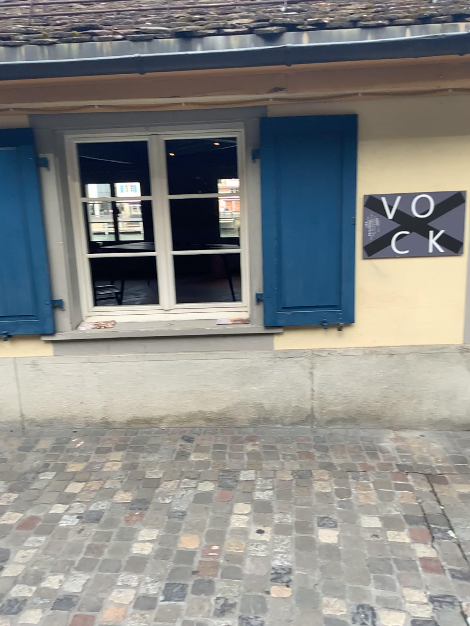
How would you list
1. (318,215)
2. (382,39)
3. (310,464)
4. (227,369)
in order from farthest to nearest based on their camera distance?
(227,369) → (318,215) → (310,464) → (382,39)

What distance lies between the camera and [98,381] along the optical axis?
3379 millimetres

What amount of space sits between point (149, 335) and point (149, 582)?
158 cm

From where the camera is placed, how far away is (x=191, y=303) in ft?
11.6

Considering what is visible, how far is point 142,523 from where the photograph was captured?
2.44 m

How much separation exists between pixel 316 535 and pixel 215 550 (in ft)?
1.50

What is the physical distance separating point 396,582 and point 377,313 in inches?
64.9

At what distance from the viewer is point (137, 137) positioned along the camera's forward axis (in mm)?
3254

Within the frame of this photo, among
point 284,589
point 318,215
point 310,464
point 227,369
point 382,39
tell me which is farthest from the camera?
point 227,369

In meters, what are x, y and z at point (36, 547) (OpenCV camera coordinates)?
(-0.87, 1.07, 2.30)

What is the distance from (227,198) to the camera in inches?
133

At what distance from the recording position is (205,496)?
8.72 ft

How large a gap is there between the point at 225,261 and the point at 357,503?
173 centimetres

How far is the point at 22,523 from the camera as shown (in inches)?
97.6

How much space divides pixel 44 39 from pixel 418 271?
2494mm

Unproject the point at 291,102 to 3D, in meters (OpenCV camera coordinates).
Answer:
(0.32, -1.13, 2.87)

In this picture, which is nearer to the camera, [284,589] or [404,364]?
[284,589]

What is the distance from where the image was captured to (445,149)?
3086mm

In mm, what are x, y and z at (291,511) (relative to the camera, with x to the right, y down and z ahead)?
(279, 999, 2523)

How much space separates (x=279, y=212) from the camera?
3.14 meters

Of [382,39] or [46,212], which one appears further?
[46,212]

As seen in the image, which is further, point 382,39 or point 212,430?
point 212,430

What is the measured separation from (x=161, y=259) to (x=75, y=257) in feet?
1.85
